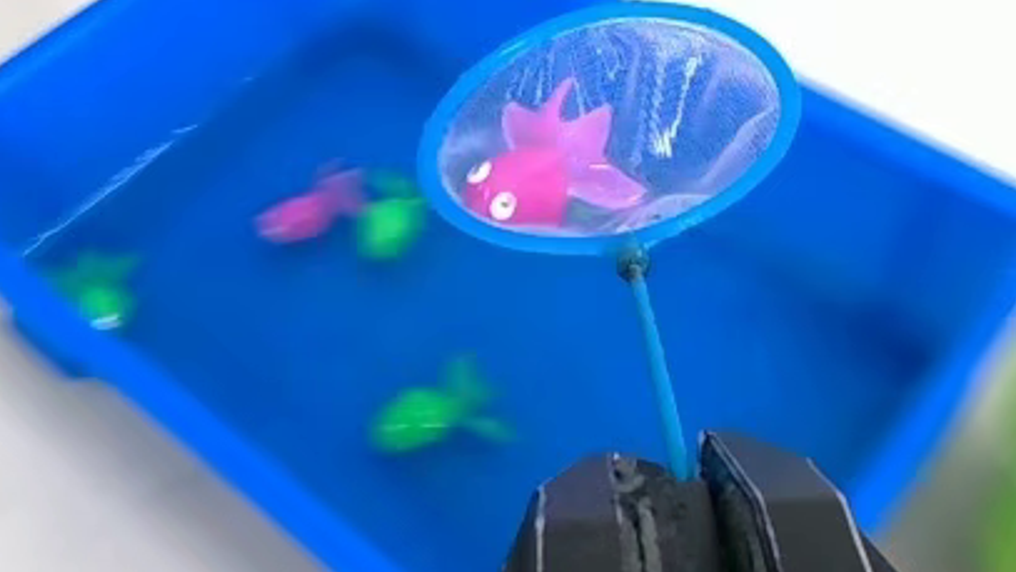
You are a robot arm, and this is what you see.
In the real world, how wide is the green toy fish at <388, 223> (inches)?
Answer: 0.8 in.
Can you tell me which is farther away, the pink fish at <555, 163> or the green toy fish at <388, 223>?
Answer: The green toy fish.
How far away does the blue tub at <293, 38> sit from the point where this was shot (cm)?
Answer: 35.2 cm.
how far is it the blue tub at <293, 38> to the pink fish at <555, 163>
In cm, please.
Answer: 20.6 cm.
